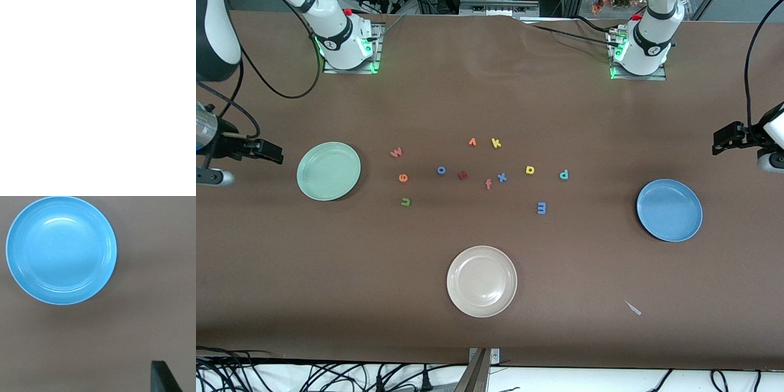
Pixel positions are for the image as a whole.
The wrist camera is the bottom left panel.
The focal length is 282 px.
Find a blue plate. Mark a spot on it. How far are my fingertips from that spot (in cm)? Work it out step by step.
Where the fingertips would meet: pixel (68, 367), depth ≈ 16.4 cm
Blue plate: pixel (61, 250), depth ≈ 51.8 cm
Ahead = object depth - fingertip depth = 51.8 - 16.4 = 35.4 cm
Right of the fingertips ≈ -3.6 cm
Down from the fingertips ≈ -8.2 cm
Straight-line distance = √(ahead² + right² + down²) = √(35.4² + (-3.6)² + (-8.2)²) = 36.5 cm
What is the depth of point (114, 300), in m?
0.542
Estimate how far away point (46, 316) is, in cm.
54.6
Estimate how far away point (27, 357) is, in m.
0.561
